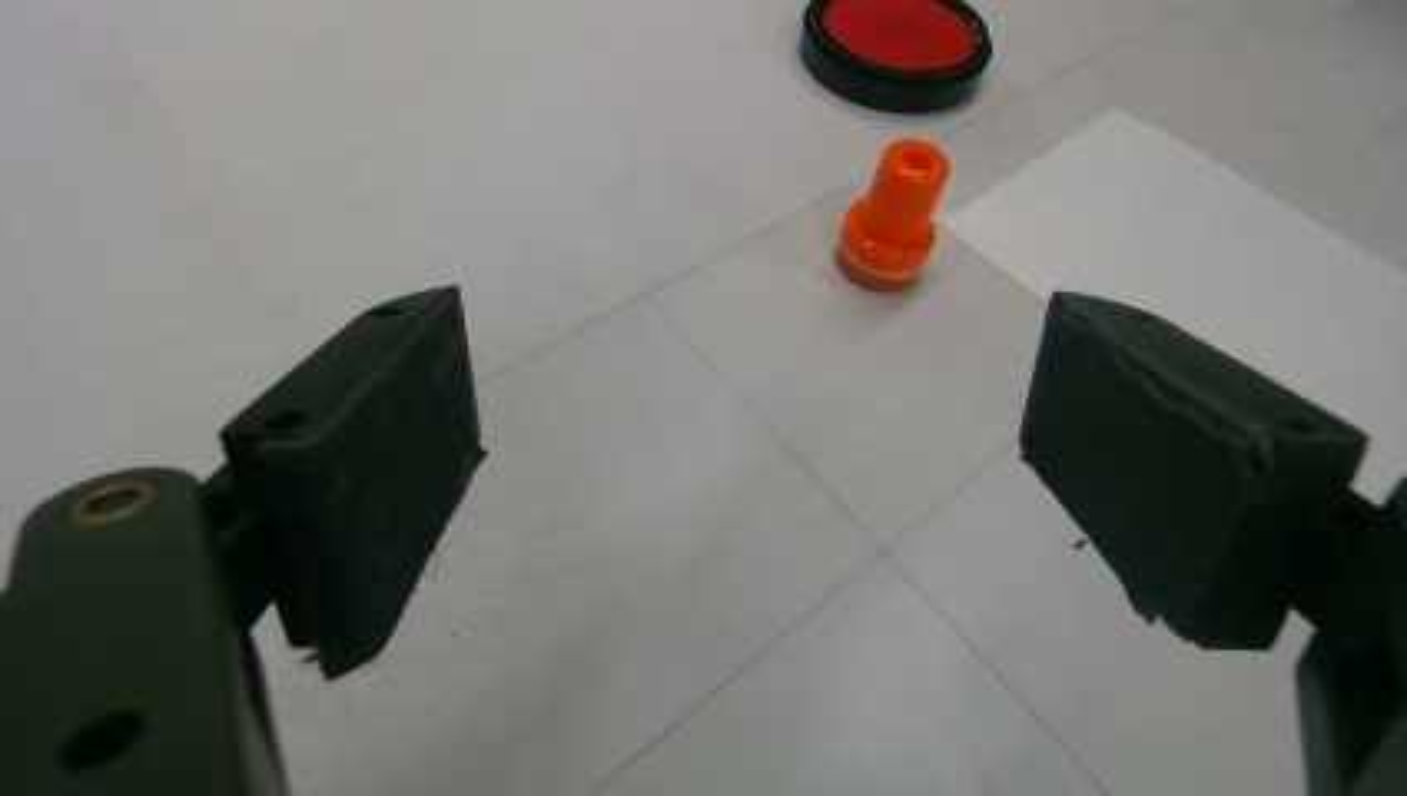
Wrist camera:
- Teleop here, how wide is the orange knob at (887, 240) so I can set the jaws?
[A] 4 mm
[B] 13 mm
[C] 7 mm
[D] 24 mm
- D
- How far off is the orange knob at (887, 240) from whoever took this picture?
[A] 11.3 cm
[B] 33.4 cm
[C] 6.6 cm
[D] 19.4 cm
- D
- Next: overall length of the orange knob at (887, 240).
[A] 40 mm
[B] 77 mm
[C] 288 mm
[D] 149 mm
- A
